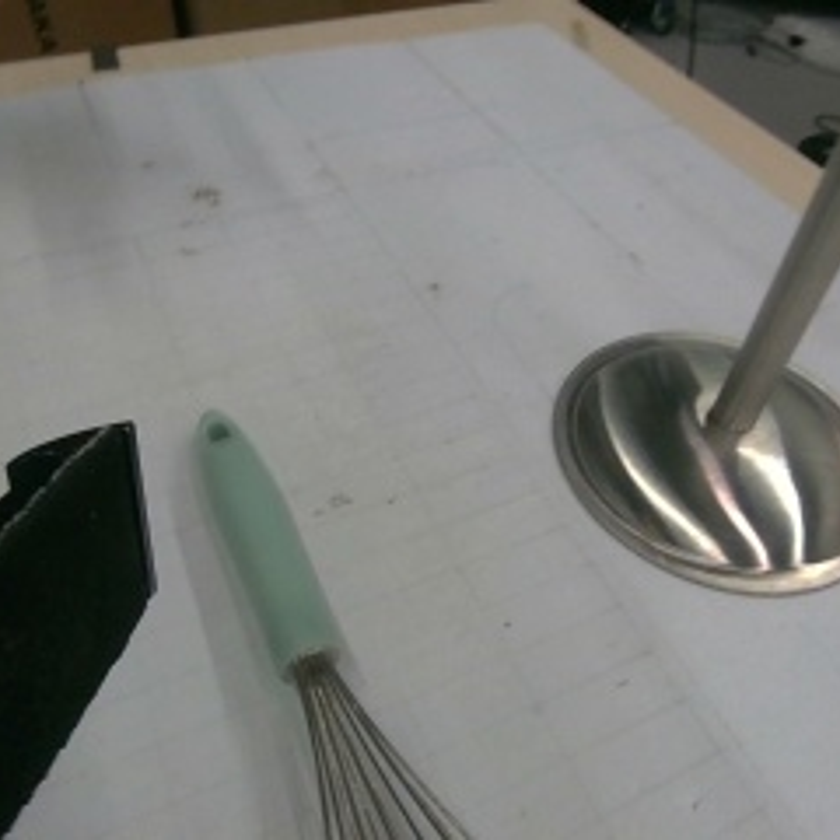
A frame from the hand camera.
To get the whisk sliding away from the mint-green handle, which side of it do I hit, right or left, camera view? left
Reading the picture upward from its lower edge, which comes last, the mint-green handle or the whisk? the mint-green handle
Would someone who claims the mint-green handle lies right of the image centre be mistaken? yes
